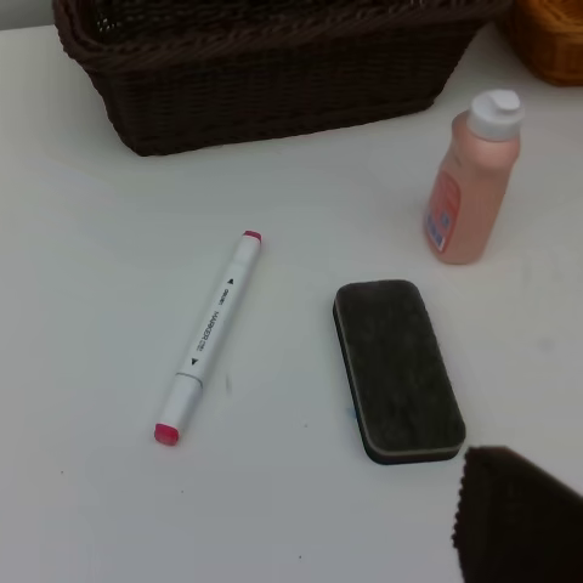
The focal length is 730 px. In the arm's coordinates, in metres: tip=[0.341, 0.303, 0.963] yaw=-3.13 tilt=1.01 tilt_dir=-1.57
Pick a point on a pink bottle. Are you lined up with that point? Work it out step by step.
Pink bottle: pixel (468, 182)
Going straight down, the gripper lands: below the image
Error right in the image ~ 0.157 m
Error up in the image ~ 0.254 m
Image right, in the arm's axes = (cos(yaw), sin(yaw)) = (cos(-3.13), sin(-3.13)) = (-1.000, -0.012)
Image up, in the arm's axes = (-sin(yaw), cos(yaw)) = (0.012, -1.000)
Move = error right * image right + error up * image up = 0.157 * (-1.000, -0.012) + 0.254 * (0.012, -1.000) = (-0.154, -0.256) m
Target = tip + move = (0.341, 0.303) + (-0.154, -0.256) = (0.187, 0.047) m
Length of the move = sqrt((-0.154)**2 + (-0.256)**2) = 0.299 m
Lined up (within 0.02 m)? 0.299 >= 0.02, so no
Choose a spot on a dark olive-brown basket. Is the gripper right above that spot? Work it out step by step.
Dark olive-brown basket: pixel (267, 73)
Going straight down, the gripper lands: below the image
Error right in the image ~ 0.047 m
Error up in the image ~ 0.363 m
Image right, in the arm's axes = (cos(yaw), sin(yaw)) = (cos(-3.13), sin(-3.13)) = (-1.000, -0.012)
Image up, in the arm's axes = (-sin(yaw), cos(yaw)) = (0.012, -1.000)
Move = error right * image right + error up * image up = 0.047 * (-1.000, -0.012) + 0.363 * (0.012, -1.000) = (-0.043, -0.364) m
Target = tip + move = (0.341, 0.303) + (-0.043, -0.364) = (0.298, -0.061) m
Length of the move = sqrt((-0.043)**2 + (-0.364)**2) = 0.367 m
Lined up (within 0.02 m)? 0.367 >= 0.02, so no
